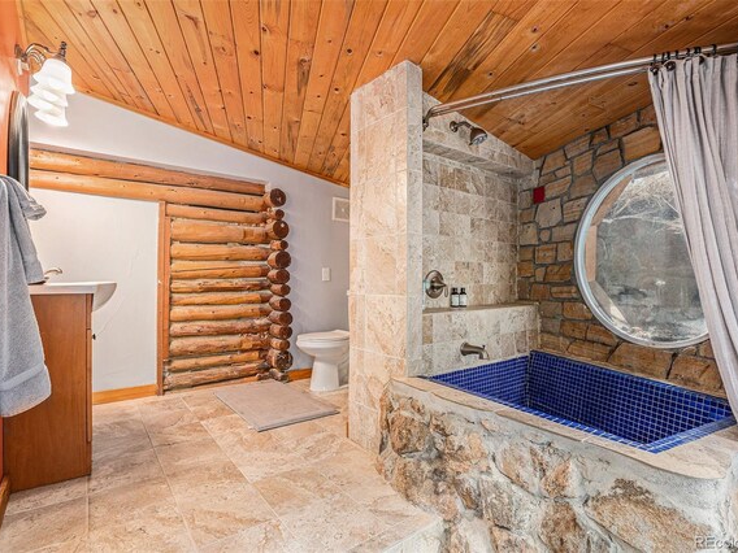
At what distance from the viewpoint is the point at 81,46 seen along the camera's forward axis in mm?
2367

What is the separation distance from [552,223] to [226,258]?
2.94 m

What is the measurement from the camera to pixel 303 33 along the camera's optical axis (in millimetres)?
1948

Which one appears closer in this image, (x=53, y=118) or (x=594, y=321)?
(x=53, y=118)

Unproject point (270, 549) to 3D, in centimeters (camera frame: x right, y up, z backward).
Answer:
(-39, -109, -153)

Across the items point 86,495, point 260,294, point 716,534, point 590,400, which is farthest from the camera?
point 260,294

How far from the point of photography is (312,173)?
13.6 feet

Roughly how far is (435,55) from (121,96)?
252cm

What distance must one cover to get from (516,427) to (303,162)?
318 cm

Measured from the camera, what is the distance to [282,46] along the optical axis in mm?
2055

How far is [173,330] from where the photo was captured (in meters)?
3.52

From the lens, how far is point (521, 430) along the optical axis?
4.93ft

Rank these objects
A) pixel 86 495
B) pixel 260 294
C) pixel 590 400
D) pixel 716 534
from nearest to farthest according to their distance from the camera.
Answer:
pixel 716 534, pixel 86 495, pixel 590 400, pixel 260 294

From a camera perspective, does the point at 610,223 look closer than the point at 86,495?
No

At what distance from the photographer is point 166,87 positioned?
8.93ft

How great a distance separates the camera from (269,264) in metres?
3.94

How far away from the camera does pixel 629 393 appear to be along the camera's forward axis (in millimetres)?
2281

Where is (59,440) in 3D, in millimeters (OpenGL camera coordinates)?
(-1631, -865, -1991)

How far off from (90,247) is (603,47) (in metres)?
3.82

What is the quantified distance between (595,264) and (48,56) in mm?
3633

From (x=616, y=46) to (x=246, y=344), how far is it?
3.61m

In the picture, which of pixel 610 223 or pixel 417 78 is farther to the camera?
pixel 610 223

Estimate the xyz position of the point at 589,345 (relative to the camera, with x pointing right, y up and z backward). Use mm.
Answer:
(1523, -481, -2685)
